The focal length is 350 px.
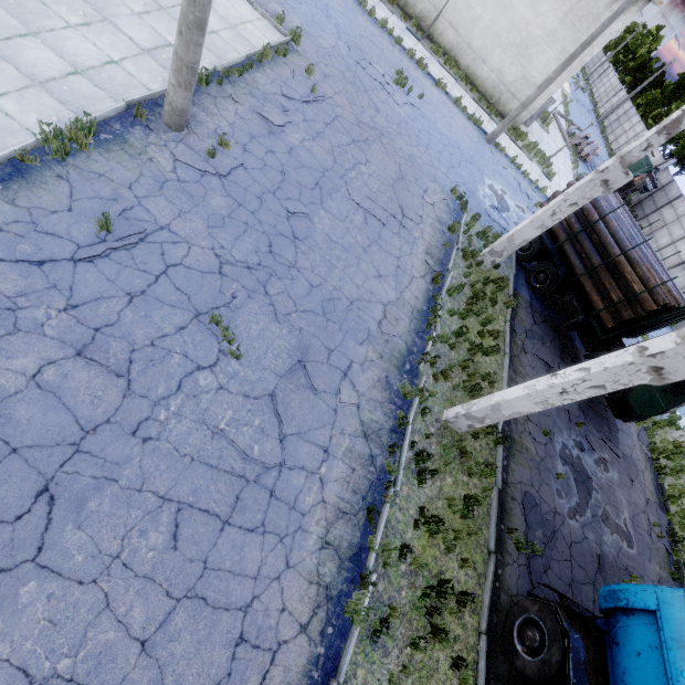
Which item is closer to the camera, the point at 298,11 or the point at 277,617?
the point at 277,617

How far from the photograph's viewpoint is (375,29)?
17.5 meters

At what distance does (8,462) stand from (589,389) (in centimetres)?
899

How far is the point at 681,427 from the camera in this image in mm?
17680

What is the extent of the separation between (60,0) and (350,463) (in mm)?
11961

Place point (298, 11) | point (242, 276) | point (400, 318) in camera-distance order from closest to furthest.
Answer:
1. point (242, 276)
2. point (400, 318)
3. point (298, 11)

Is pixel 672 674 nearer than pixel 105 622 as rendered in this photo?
No

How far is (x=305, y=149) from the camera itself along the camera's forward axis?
10419 mm

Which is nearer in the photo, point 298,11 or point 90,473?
point 90,473

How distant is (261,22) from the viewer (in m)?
12.0

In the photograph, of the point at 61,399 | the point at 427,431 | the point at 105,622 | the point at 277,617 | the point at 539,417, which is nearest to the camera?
the point at 105,622

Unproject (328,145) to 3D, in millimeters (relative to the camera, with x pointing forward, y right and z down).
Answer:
(11158, -436, -6270)

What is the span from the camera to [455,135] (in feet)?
57.4

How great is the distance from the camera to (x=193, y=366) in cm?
618

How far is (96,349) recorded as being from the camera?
547 cm

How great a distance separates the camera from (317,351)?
303 inches

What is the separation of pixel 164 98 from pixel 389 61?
13.2m

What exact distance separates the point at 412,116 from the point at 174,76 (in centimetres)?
1170

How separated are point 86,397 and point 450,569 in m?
7.38

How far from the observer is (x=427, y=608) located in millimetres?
6601

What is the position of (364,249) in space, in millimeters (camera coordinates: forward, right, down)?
(9994, 614, -2652)

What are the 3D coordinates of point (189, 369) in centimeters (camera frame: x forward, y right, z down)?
(612, -264, 46)

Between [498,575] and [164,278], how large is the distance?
935 cm
